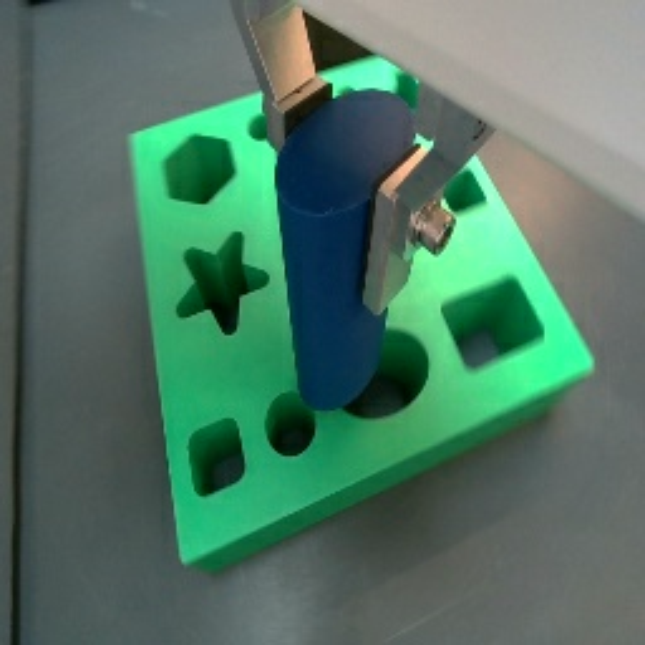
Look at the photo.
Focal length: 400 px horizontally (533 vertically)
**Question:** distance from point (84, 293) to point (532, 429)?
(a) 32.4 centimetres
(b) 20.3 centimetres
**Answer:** (a) 32.4 centimetres

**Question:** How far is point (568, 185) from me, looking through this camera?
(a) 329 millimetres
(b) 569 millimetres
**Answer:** (a) 329 millimetres

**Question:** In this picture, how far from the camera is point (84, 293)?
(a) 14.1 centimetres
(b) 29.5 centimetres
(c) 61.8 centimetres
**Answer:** (b) 29.5 centimetres

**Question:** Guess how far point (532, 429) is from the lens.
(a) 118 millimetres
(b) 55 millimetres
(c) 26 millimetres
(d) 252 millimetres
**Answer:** (d) 252 millimetres

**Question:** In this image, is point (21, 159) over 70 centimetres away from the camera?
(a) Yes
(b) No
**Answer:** (b) No

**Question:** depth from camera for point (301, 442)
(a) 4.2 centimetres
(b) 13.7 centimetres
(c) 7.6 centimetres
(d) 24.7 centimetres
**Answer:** (d) 24.7 centimetres

